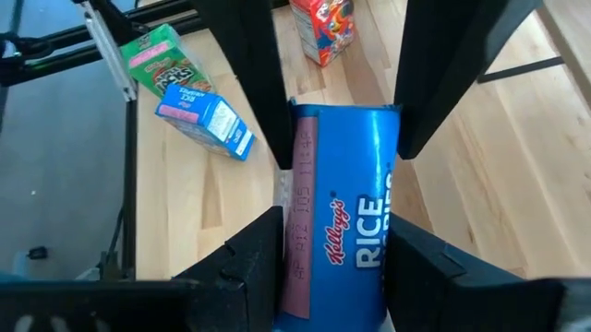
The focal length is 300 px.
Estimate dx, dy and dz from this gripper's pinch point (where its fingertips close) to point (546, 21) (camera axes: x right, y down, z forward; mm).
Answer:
(212, -151, 162)

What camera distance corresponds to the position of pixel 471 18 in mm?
65

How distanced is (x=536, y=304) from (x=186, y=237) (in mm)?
437

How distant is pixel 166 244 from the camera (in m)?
0.42

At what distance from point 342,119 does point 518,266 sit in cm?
37.3

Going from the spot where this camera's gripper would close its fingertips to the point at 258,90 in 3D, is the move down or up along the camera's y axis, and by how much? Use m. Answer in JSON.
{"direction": "up", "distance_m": 0.037}

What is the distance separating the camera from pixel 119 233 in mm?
435

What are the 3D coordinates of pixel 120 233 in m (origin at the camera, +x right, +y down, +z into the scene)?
(-0.266, 0.099, 0.437)

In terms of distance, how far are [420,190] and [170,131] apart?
38.7 cm

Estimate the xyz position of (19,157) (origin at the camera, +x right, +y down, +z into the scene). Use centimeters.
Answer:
(-161.0, -5.4, 169.5)

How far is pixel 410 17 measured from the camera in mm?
90

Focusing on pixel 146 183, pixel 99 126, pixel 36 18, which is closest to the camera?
pixel 146 183

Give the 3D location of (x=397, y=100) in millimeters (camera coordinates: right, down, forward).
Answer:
(31, -21, 97)

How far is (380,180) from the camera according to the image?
8.0 centimetres

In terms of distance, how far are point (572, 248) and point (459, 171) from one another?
0.14m

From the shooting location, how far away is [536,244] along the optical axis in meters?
0.34

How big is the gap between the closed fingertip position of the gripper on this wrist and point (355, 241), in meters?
0.03

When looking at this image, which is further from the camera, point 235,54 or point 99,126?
point 99,126

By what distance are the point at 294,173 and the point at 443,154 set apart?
0.36m

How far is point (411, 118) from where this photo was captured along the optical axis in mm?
87

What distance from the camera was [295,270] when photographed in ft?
0.27

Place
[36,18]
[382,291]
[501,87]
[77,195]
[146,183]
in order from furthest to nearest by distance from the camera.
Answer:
[36,18] > [77,195] > [146,183] > [501,87] > [382,291]

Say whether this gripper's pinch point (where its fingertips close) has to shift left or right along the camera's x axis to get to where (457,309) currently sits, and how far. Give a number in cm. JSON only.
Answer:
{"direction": "right", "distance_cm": 1.8}

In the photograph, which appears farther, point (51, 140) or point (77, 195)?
point (51, 140)

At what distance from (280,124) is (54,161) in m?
2.07

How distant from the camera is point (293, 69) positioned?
1.556 feet

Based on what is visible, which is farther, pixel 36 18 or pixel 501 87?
pixel 36 18
